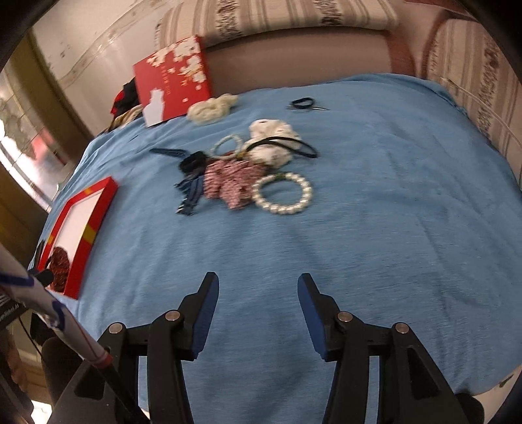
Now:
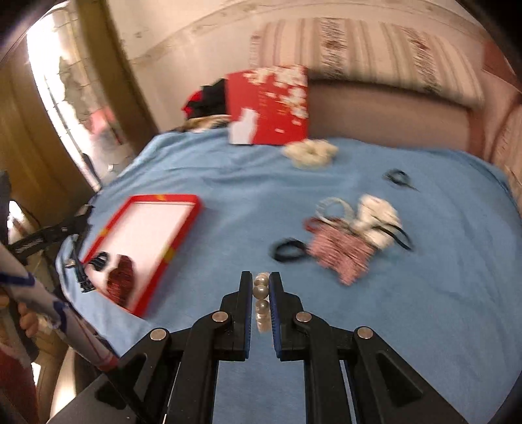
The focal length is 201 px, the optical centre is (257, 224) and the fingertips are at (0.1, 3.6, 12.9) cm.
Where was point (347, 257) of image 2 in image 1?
[230, 181]
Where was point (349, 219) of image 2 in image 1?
[239, 148]
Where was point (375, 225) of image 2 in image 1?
[259, 141]
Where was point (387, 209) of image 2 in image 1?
[277, 126]
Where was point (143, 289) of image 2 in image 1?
[71, 271]
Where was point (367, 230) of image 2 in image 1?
[252, 149]
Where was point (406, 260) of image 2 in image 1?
[312, 168]
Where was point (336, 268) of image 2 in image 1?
[221, 195]
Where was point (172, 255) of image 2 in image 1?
[95, 236]
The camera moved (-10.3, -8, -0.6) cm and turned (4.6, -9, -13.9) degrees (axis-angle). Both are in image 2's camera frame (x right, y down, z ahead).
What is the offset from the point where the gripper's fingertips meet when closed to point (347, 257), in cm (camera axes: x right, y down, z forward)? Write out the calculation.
Same point in image 1: (230, 181)
Lens distortion: too large to triangulate
Depth ≈ 24.8 cm
Right of the camera ≈ 12.0 cm
Down from the camera ≈ 4.4 cm
From the fingertips = (right, down, depth) − fingertips = (12.0, 4.4, 24.8) − (0.1, 3.6, 12.9) = (11.9, 0.8, 11.9) cm
Between the fingers? no
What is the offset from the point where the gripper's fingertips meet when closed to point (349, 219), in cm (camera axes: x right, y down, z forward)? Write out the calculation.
Same point in image 1: (239, 148)
Lens distortion: too large to triangulate
Depth ≈ 30.2 cm
Right of the camera ≈ 15.0 cm
Down from the camera ≈ -0.9 cm
From the fingertips = (right, down, depth) − fingertips = (15.0, -0.9, 30.2) − (0.1, 3.6, 12.9) = (14.9, -4.5, 17.3) cm
Between the fingers? no
